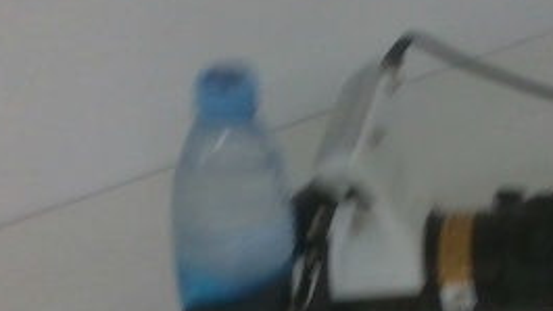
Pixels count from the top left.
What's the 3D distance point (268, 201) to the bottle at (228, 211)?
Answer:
21 millimetres
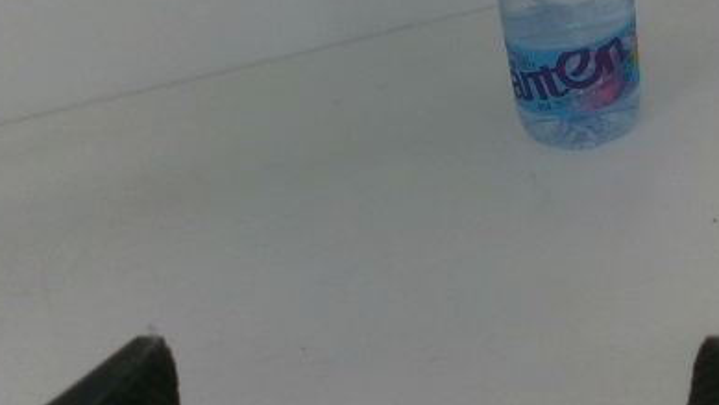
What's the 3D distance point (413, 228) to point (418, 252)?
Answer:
20 millimetres
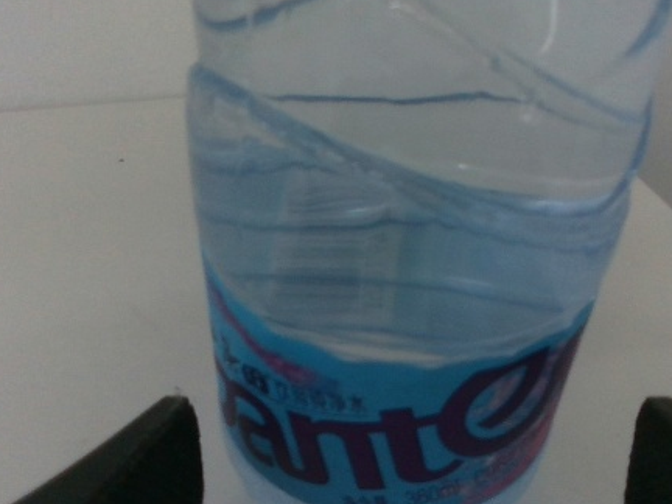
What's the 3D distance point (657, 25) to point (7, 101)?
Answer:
283 millimetres
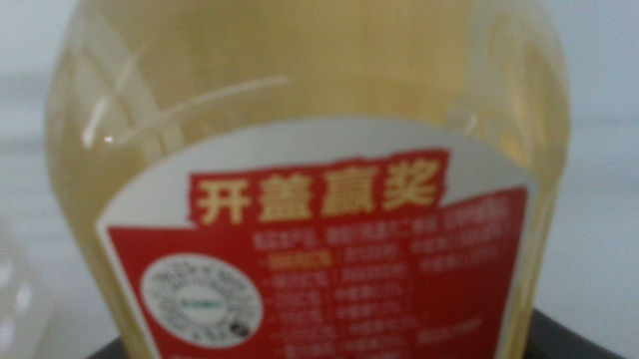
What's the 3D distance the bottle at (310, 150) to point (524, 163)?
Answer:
99 millimetres
